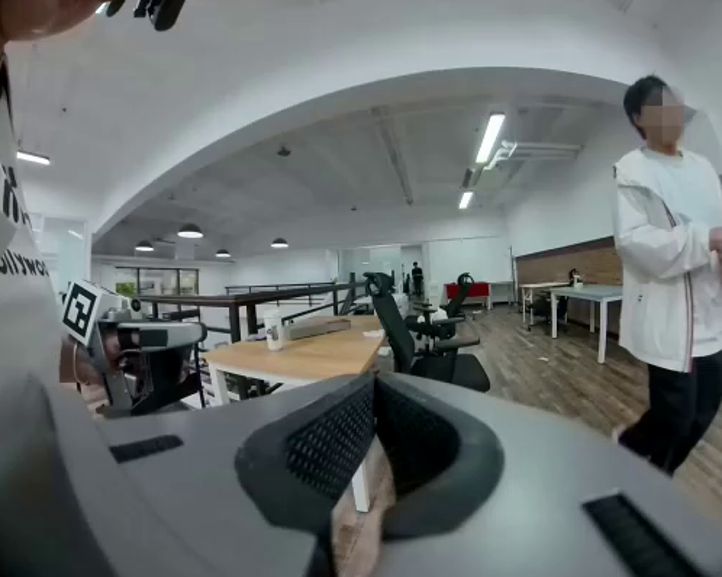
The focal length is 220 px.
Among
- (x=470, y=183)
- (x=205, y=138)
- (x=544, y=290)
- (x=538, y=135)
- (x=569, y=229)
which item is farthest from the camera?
(x=470, y=183)

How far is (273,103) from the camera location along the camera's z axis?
109.4 centimetres

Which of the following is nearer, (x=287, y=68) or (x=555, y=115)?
(x=287, y=68)

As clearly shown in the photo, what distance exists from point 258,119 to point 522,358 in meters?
3.449

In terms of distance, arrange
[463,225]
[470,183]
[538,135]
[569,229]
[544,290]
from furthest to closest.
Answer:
[463,225] > [470,183] > [544,290] > [569,229] > [538,135]

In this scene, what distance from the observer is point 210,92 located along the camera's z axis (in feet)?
4.234

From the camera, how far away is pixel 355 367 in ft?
2.676

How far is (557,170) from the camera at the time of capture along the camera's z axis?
2596 mm

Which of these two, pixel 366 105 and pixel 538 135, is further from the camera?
pixel 538 135

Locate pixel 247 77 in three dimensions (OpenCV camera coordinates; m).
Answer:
(-0.928, -1.600, 1.154)

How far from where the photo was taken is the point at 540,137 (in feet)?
7.651

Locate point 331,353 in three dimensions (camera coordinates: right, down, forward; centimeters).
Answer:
(-13.7, 29.8, 100.0)

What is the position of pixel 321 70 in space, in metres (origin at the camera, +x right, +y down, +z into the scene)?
(-0.276, -1.344, 0.976)

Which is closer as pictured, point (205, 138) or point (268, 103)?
point (268, 103)

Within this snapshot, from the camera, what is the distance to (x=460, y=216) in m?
4.997

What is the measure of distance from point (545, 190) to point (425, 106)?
2.911m

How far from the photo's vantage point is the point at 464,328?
13.012 ft

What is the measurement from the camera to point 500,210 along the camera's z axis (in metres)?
4.821

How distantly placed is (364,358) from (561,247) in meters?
4.198

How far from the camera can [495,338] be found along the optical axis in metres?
3.123

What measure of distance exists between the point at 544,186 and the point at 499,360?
344.6cm

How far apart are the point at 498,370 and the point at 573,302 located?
7.799ft

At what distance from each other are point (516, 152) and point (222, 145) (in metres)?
3.666
